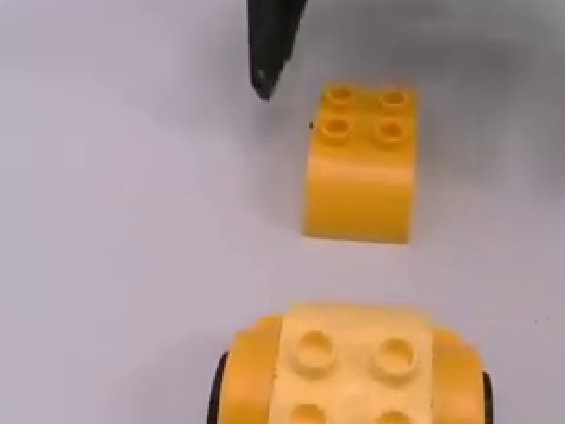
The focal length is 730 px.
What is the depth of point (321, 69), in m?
0.28
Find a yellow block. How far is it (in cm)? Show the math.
Position in the image: (360, 180)
Edges: (309, 160), (416, 167)
Size in pixels = sqrt((416 - 309)^2 + (167 - 160)^2) = 107 px
True size ≈ 3.1 cm
Depth = focal length * true size / size in pixels = 730 * 3.1 / 107 = 21.1 cm
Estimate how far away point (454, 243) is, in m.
0.22
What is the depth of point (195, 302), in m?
0.20
